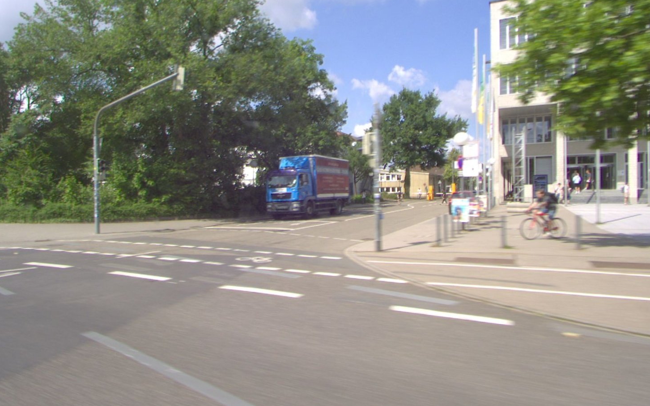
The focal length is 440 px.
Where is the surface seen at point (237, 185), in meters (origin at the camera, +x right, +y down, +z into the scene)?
(-6.02, -1.12, 29.61)

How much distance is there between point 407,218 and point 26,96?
1174 inches

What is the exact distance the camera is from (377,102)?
12114 mm

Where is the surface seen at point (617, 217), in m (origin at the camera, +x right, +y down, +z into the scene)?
(16.55, 0.81, 26.37)

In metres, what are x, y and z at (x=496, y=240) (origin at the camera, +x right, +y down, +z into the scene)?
(5.45, 1.15, 14.49)

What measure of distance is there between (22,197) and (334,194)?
18.8m

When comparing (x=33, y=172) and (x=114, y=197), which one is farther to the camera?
(x=114, y=197)

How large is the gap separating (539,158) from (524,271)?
4334 cm

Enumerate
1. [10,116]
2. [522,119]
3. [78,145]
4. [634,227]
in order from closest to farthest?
[634,227]
[10,116]
[78,145]
[522,119]

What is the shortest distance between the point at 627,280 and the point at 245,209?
81.4 ft

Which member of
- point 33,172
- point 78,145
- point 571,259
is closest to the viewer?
point 571,259

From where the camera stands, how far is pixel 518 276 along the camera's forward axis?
8.59 m

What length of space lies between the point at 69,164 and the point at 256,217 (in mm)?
12990

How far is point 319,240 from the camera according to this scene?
15.4m

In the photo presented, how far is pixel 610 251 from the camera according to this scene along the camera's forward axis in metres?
11.1

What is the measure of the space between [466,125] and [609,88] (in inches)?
2799

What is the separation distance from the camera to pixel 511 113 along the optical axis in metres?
48.8

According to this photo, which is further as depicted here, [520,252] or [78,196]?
[78,196]

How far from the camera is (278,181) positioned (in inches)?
1091

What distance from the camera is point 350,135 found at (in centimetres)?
5280

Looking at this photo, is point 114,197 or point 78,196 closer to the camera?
point 78,196

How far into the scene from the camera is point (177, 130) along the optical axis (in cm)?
2719

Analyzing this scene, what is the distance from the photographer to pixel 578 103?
10.6 meters
